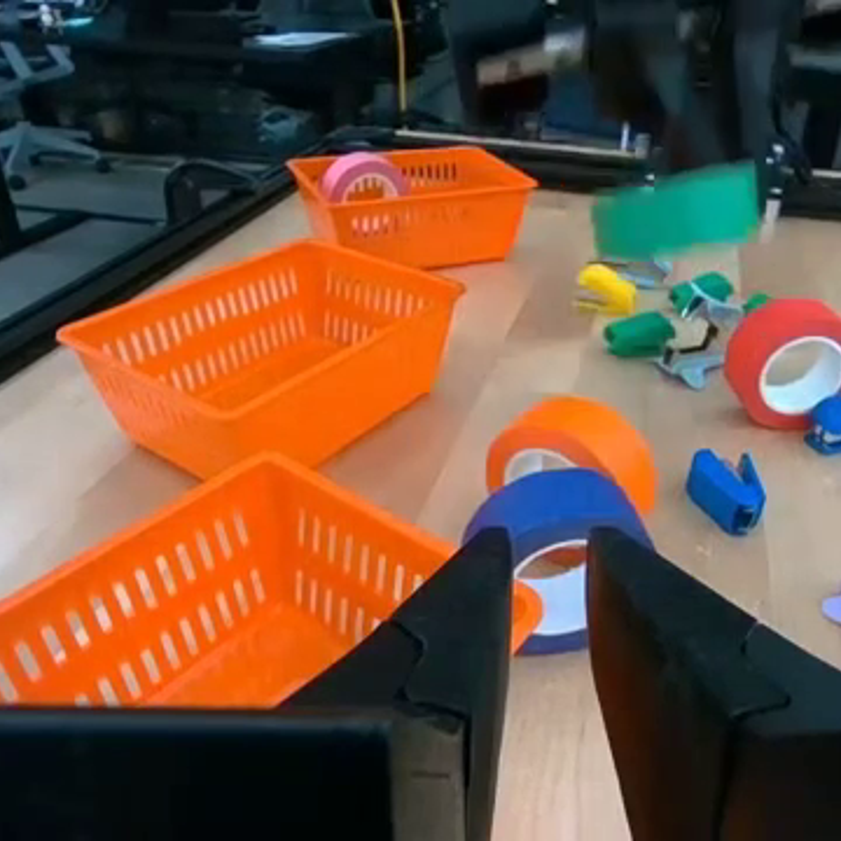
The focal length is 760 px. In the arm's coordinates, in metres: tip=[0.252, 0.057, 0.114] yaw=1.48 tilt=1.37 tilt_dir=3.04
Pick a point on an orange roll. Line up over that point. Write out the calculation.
Orange roll: at (573, 445)
Where the gripper would land: below the picture
Offset right in the picture ≈ 0.027 m
Offset up in the picture ≈ 0.138 m
Picture right, in the arm's axes = (cos(yaw), sin(yaw)) = (cos(1.48), sin(1.48)) = (0.091, 0.996)
Picture up, in the arm's axes = (-sin(yaw), cos(yaw)) = (-0.996, 0.091)
Move = offset right · picture right + offset up · picture up = 0.027 · (0.091, 0.996) + 0.138 · (-0.996, 0.091) = (-0.135, 0.039) m
Goal = tip + move = (0.252, 0.057) + (-0.135, 0.039) = (0.117, 0.096) m
Distance to move = √((-0.135)² + 0.039²) = 0.141 m
Lined up before the move (within 0.02 m)? 0.141 ≥ 0.02, so no
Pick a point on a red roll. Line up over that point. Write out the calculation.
Red roll: at (795, 365)
Where the gripper would land: below the picture
Offset right in the picture ≈ 0.146 m
Offset up in the picture ≈ 0.240 m
Picture right, in the arm's axes = (cos(yaw), sin(yaw)) = (cos(1.48), sin(1.48)) = (0.091, 0.996)
Picture up, in the arm's axes = (-sin(yaw), cos(yaw)) = (-0.996, 0.091)
Move = offset right · picture right + offset up · picture up = 0.146 · (0.091, 0.996) + 0.240 · (-0.996, 0.091) = (-0.226, 0.167) m
Goal = tip + move = (0.252, 0.057) + (-0.226, 0.167) = (0.026, 0.224) m
Distance to move = √((-0.226)² + 0.167²) = 0.281 m
Lined up before the move (within 0.02 m)? 0.281 ≥ 0.02, so no
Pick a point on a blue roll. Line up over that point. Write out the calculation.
Blue roll: at (550, 526)
Where the gripper would land: below the picture
Offset right in the picture ≈ 0.015 m
Offset up in the picture ≈ 0.094 m
Picture right, in the arm's axes = (cos(yaw), sin(yaw)) = (cos(1.48), sin(1.48)) = (0.091, 0.996)
Picture up, in the arm's axes = (-sin(yaw), cos(yaw)) = (-0.996, 0.091)
Move = offset right · picture right + offset up · picture up = 0.015 · (0.091, 0.996) + 0.094 · (-0.996, 0.091) = (-0.092, 0.023) m
Goal = tip + move = (0.252, 0.057) + (-0.092, 0.023) = (0.160, 0.080) m
Distance to move = √((-0.092)² + 0.023²) = 0.095 m
Lined up before the move (within 0.02 m)? 0.095 ≥ 0.02, so no
